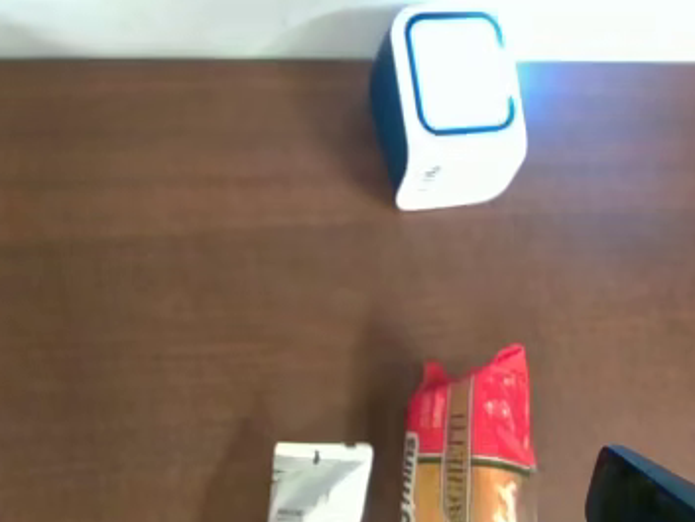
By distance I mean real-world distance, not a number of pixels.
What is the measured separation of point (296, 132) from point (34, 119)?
0.640 ft

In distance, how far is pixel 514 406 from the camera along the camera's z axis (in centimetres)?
37.9

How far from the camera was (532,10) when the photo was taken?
0.53 m

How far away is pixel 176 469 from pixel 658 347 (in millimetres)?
360

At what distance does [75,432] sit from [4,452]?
0.133 ft

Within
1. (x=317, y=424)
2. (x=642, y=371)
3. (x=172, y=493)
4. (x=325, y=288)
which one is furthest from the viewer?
(x=642, y=371)

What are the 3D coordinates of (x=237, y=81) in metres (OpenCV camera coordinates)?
(-0.089, -0.143, 0.504)

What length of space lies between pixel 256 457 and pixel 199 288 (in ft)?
0.38

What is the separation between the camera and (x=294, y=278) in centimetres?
44.5

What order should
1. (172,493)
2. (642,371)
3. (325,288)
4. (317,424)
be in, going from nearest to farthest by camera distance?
(172,493), (317,424), (325,288), (642,371)

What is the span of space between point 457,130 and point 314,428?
0.22 metres

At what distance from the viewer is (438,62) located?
0.46 meters

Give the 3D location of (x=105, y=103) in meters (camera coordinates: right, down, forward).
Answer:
(-0.183, -0.119, 0.465)

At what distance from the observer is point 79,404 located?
0.37 m

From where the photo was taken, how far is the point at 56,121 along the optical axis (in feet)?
1.47

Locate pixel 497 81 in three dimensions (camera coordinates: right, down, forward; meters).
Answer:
(0.104, -0.127, 0.466)

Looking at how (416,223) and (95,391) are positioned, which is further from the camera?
(416,223)

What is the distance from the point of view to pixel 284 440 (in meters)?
0.40

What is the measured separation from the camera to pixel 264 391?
0.41 m

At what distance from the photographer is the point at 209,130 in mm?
478

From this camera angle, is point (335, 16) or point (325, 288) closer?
point (325, 288)

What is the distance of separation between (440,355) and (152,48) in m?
0.32

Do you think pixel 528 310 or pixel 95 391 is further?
pixel 528 310
